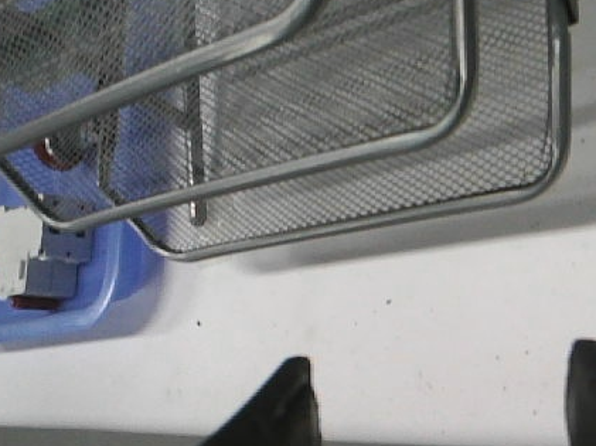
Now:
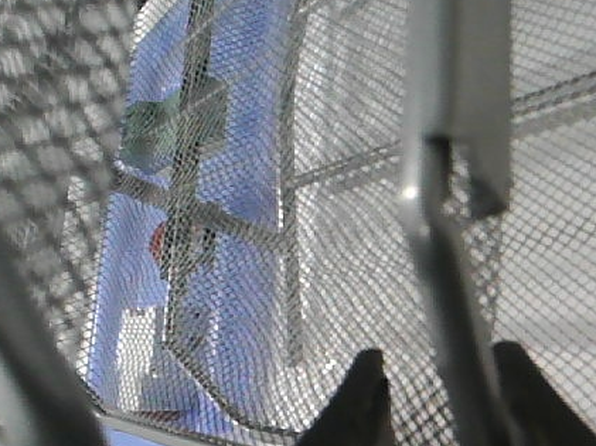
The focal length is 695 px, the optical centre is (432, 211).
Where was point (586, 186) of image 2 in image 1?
hidden
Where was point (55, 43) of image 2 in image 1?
out of view
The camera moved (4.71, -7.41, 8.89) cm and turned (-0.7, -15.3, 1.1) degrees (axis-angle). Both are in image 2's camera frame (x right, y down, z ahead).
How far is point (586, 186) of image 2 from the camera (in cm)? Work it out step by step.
Match in image 1: hidden, so can't triangulate
Estimated depth ~ 21.7 cm
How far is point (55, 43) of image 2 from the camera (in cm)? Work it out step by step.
Match in image 1: out of view, so can't triangulate
Estimated depth ~ 13.1 cm
